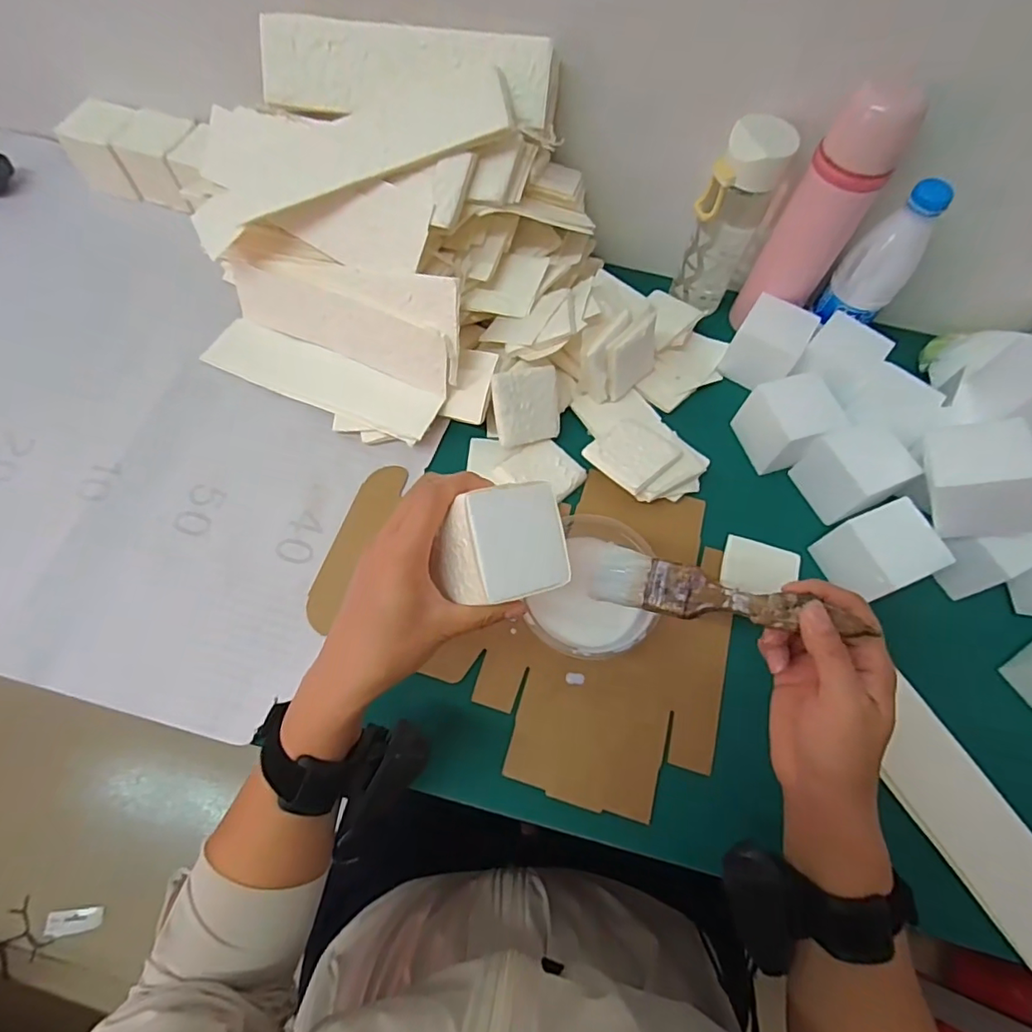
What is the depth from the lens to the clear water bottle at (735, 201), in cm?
55.0
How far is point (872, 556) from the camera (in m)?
0.456
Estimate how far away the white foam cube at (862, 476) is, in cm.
51.6
